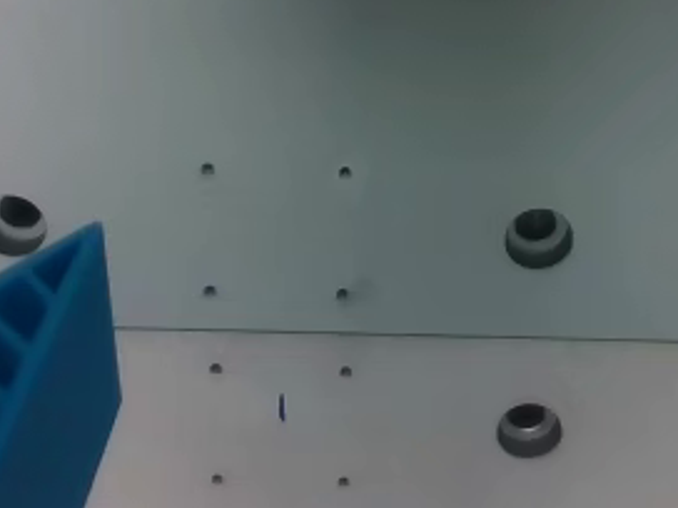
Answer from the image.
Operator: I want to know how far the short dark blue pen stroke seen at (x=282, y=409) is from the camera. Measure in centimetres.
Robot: 41.7 centimetres
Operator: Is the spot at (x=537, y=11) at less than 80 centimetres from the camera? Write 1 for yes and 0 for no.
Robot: 1
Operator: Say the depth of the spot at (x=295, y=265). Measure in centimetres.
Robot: 39.8 centimetres
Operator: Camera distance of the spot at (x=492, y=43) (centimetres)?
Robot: 37.1 centimetres
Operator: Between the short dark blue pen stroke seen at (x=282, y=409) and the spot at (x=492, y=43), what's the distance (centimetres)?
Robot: 11.8 centimetres
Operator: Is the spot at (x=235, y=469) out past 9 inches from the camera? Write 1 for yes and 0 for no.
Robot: 1
